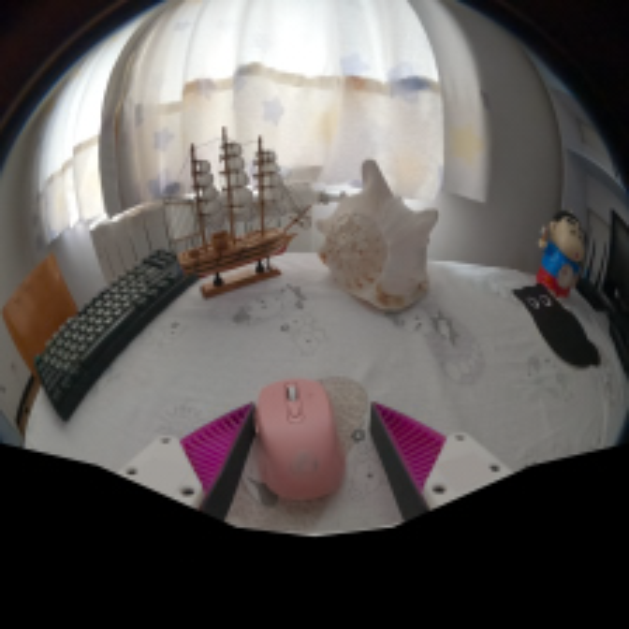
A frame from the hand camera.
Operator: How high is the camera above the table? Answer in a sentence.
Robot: It's 18.9 centimeters up.
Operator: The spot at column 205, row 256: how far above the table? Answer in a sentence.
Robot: It's 6.7 centimeters up.
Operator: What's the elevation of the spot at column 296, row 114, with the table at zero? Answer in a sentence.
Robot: It's 30.4 centimeters up.
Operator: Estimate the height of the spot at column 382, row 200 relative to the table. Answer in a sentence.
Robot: It's 13.0 centimeters up.
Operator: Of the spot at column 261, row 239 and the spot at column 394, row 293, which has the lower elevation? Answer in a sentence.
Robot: It's the spot at column 394, row 293.
